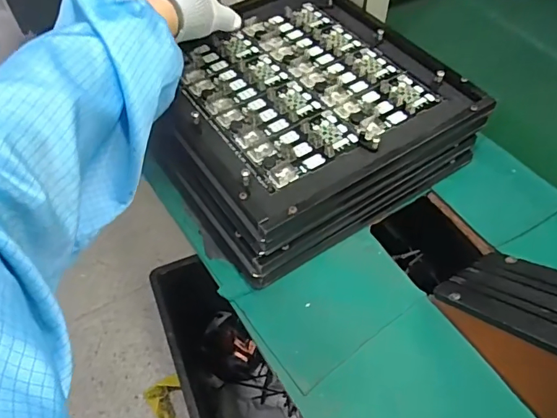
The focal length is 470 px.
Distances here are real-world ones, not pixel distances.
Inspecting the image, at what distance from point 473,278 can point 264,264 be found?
178 millimetres

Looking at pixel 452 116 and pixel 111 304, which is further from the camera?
pixel 111 304

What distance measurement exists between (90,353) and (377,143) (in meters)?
0.97

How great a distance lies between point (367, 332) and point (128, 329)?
34.30 inches

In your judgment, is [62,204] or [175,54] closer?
[62,204]

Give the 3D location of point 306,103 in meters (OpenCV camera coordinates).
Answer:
(0.028, -0.105, 0.466)

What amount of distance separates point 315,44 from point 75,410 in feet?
3.12

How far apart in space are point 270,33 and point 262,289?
0.984 feet

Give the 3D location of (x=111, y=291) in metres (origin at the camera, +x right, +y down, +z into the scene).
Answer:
(-0.433, 0.214, 1.212)

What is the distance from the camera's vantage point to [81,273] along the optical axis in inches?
48.24

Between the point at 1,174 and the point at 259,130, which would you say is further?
the point at 259,130

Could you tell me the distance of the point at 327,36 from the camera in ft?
1.75

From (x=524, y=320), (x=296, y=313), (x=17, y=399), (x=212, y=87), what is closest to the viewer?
(x=17, y=399)

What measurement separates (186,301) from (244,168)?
2.130ft

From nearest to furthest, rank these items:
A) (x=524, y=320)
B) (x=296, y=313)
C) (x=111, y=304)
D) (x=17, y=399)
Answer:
(x=17, y=399) < (x=524, y=320) < (x=296, y=313) < (x=111, y=304)

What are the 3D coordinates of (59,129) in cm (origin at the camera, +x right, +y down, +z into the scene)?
(-12.9, -4.7, 27.7)

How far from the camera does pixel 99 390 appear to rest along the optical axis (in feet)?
3.45

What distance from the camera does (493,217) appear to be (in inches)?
18.24

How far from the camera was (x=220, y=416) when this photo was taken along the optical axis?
95.8 centimetres

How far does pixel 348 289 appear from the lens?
0.42 metres

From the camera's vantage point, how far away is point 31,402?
17.5cm

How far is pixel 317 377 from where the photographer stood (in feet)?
1.22

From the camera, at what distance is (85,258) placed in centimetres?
124.6
